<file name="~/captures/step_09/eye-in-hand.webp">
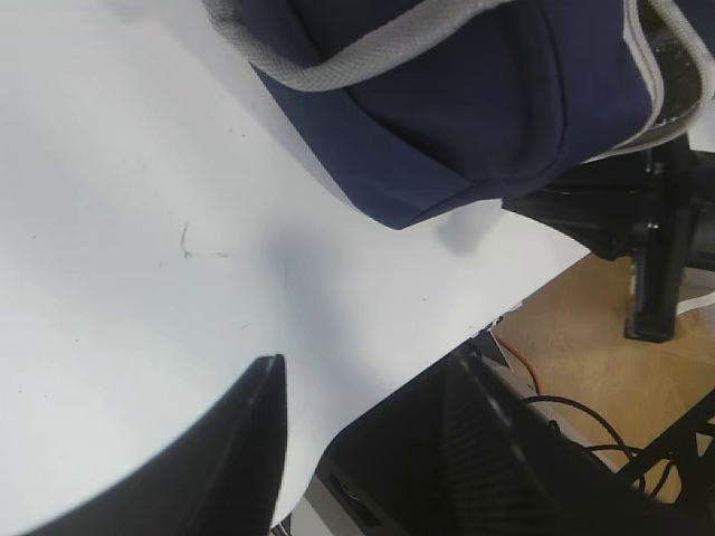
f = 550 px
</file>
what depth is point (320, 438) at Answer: About 363mm
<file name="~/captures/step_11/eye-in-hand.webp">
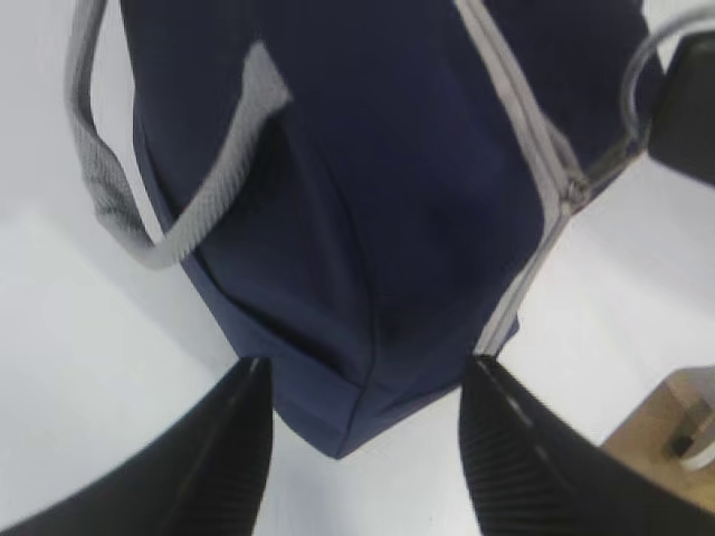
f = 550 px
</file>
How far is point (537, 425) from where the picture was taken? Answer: About 87mm
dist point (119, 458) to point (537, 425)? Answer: About 293mm
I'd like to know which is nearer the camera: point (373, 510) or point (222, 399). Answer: Point (222, 399)
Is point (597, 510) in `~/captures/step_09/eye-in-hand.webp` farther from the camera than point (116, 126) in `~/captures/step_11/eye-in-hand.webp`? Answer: Nope
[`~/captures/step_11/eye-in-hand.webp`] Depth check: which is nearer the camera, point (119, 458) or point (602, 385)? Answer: Point (119, 458)
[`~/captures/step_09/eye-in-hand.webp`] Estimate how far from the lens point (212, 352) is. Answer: About 342mm
